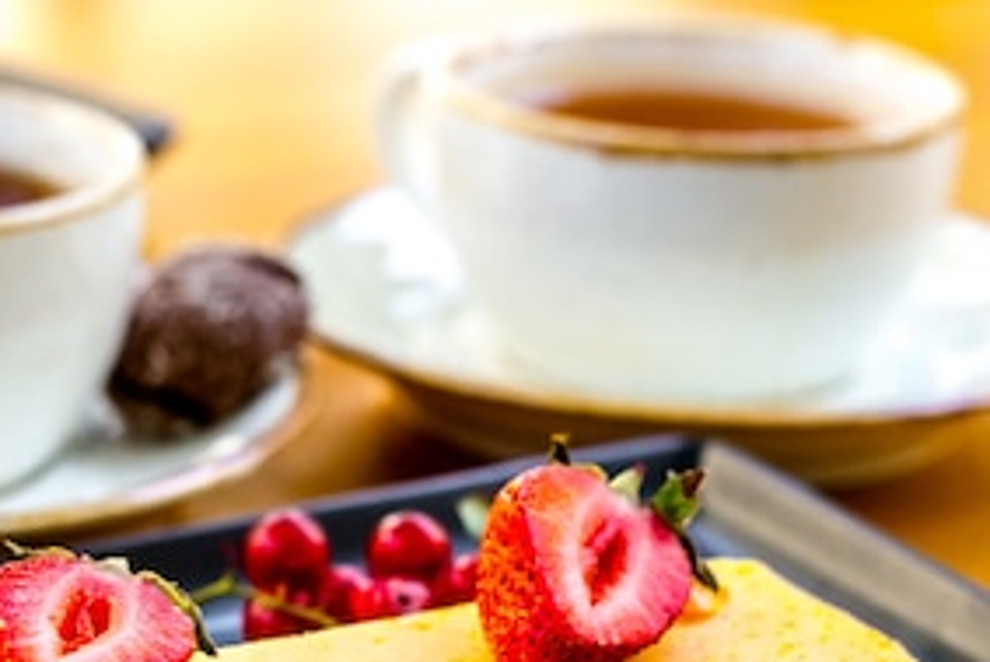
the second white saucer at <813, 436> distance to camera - 25.7 in
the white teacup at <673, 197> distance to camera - 25.7 in
